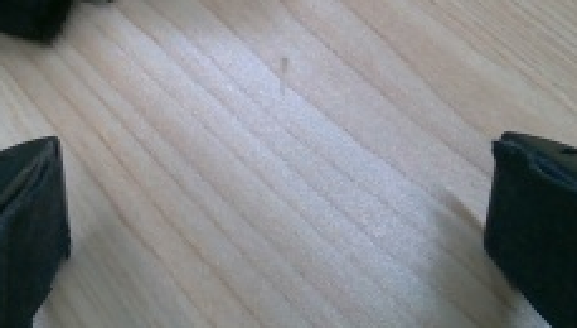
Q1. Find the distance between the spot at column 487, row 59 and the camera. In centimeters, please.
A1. 12.8

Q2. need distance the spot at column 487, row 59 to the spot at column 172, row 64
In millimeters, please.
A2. 71

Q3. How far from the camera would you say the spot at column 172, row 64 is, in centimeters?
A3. 11.9

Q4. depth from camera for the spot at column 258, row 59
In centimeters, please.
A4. 12.2

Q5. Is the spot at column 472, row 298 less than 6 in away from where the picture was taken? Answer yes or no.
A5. Yes

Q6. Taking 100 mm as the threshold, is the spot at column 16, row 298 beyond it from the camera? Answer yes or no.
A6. No

